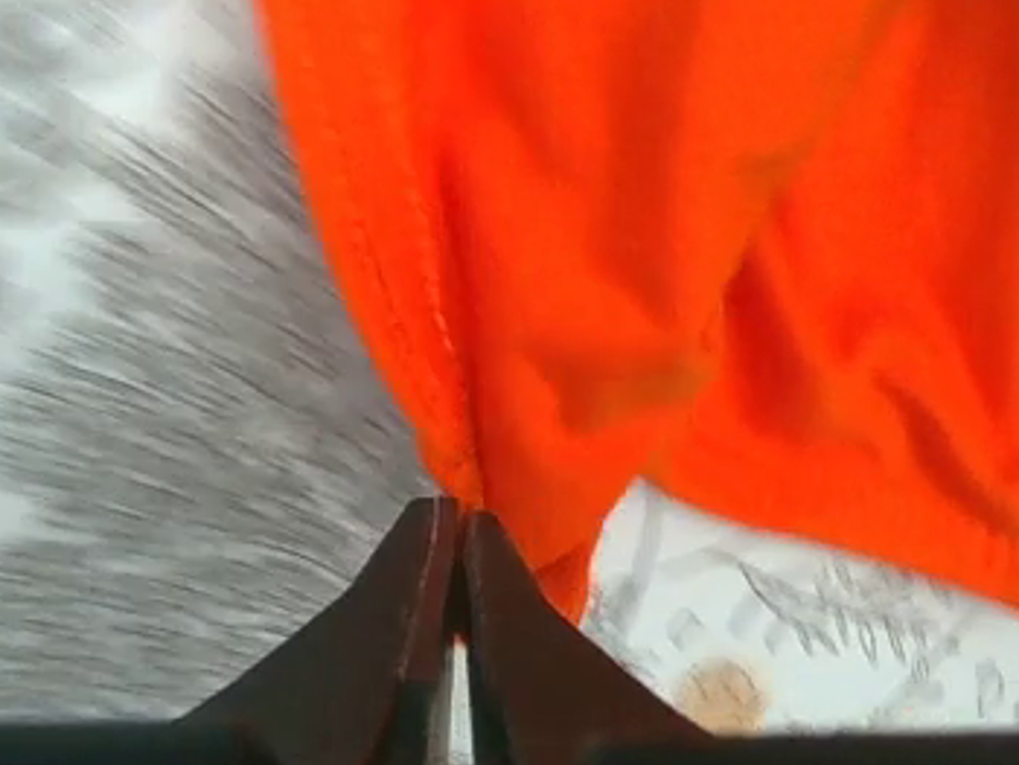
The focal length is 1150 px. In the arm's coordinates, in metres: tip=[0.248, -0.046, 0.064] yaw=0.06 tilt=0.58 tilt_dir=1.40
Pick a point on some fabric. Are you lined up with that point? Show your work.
Fabric: at (839, 103)
Where the gripper would land: (421, 429)
Gap right in the picture ≈ 0.070 m
Gap up in the picture ≈ 0.051 m
Picture right, in the arm's axes = (cos(yaw), sin(yaw)) = (cos(0.06), sin(0.06)) = (0.998, 0.060)
Picture up, in the arm's axes = (-sin(yaw), cos(yaw)) = (-0.060, 0.998)
Move = gap right × picture right + gap up × picture up = 0.070 × (0.998, 0.060) + 0.051 × (-0.060, 0.998) = (0.067, 0.055) m
New position = tip + move = (0.248, -0.046) + (0.067, 0.055) = (0.315, 0.009) m
Length of the move = √(0.067² + 0.055²) = 0.087 m
Lined up (within 0.02 m)? 0.087 ≥ 0.02, so no
